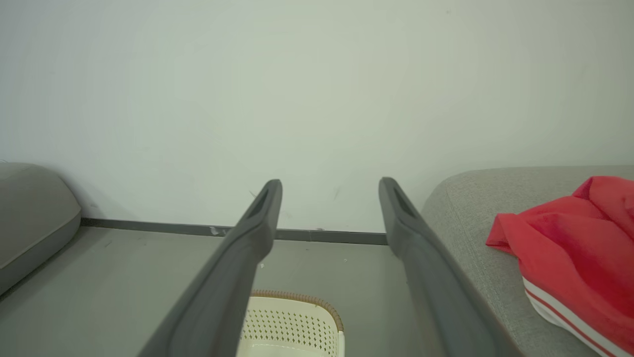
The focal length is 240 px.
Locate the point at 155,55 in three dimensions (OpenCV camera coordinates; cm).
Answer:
(-38.4, -29.3, 57.4)

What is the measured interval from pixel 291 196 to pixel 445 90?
0.454 m

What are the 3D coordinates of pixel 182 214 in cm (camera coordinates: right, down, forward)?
(-46.9, 13.0, 85.6)

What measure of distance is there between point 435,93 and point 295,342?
0.583 meters

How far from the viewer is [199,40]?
532mm

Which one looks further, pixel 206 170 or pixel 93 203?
pixel 93 203

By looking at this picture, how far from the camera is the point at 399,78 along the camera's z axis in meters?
0.484

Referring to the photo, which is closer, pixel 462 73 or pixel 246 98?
pixel 462 73

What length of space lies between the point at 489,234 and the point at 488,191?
0.089m

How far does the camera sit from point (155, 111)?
65.9 centimetres

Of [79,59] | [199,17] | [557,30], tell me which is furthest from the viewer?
[79,59]

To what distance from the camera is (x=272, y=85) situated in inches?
21.66

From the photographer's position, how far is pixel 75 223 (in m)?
0.900

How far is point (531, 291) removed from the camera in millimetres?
202

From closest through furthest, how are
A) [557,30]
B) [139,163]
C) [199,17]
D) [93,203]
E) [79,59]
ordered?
1. [557,30]
2. [199,17]
3. [79,59]
4. [139,163]
5. [93,203]

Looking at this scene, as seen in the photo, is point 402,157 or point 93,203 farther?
point 93,203

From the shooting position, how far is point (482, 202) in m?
0.336

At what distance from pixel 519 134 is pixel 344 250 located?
50.9cm

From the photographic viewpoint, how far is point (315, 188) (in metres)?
0.672

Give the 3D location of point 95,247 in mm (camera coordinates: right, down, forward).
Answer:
(-819, 257, 883)

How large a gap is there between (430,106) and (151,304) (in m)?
0.855

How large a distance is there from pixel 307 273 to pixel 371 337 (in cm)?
22.7

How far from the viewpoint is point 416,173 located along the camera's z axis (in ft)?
1.910
